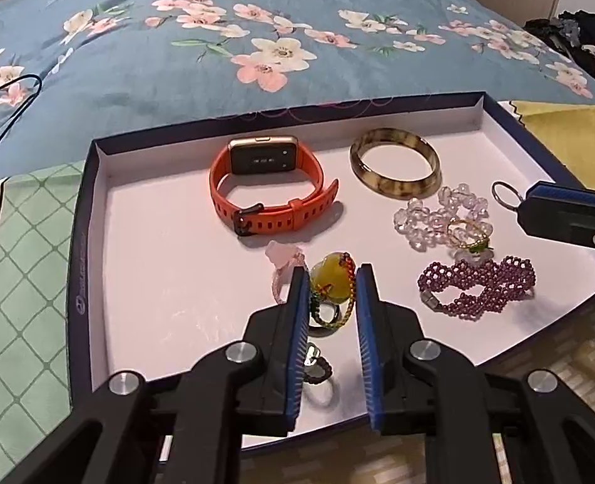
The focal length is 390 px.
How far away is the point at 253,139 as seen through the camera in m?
0.223

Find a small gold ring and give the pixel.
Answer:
(466, 229)

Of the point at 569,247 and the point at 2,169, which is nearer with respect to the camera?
the point at 569,247

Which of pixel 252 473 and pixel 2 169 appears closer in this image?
pixel 252 473

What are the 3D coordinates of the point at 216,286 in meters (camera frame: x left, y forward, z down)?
(0.040, 0.189, 0.023)

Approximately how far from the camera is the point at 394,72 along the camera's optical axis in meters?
0.492

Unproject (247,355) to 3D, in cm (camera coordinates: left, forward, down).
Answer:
(1.1, 8.3, 2.6)

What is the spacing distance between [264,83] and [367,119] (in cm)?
21.5

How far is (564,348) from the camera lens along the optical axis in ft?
0.549

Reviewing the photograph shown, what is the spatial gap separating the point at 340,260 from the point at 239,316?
0.232ft

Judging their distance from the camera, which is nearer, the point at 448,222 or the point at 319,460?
the point at 319,460

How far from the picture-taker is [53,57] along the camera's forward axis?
0.527 m

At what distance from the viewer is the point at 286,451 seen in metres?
0.142

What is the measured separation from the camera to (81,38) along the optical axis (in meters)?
0.507

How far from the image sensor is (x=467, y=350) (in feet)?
0.556

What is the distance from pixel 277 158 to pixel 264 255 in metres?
0.064

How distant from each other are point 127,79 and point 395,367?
1.487 ft

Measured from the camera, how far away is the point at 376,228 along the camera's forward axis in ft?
0.711
